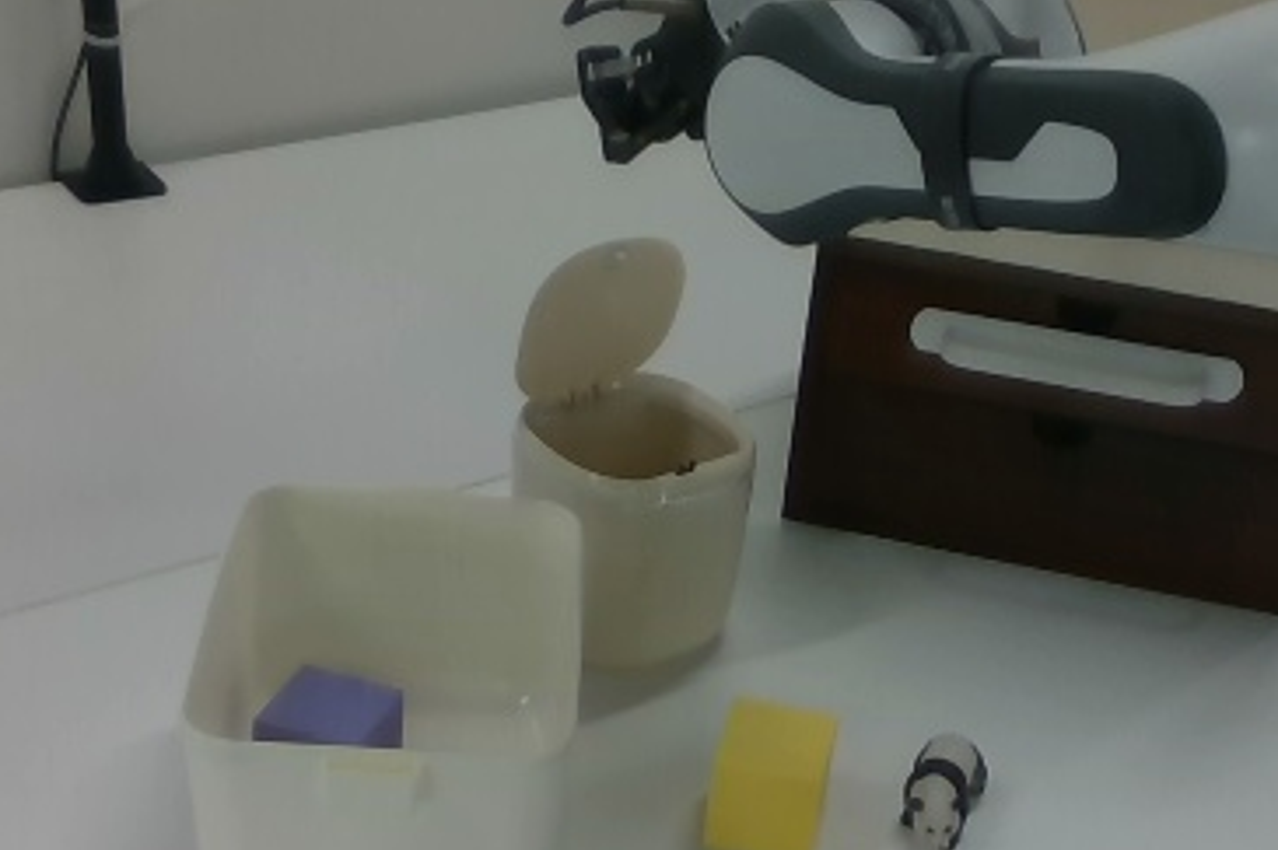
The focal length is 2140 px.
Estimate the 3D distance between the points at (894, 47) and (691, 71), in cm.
20.6
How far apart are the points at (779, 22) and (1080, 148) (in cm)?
16.1
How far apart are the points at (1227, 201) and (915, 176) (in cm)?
13.0
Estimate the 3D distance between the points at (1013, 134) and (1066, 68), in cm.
3.0
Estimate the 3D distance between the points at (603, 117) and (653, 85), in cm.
4.1
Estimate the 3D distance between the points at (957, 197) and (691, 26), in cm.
27.4
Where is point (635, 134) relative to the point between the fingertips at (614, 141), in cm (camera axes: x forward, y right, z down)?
-4.1, 1.3, 0.5
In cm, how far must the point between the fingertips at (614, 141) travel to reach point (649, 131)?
4.8
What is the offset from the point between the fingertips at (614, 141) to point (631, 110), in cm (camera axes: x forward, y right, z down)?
-5.3, 1.1, -0.5
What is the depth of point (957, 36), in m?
0.902
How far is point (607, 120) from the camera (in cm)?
113.7
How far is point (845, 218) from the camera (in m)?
0.888
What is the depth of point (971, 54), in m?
0.902
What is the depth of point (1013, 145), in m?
0.803
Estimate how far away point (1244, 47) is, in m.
0.758
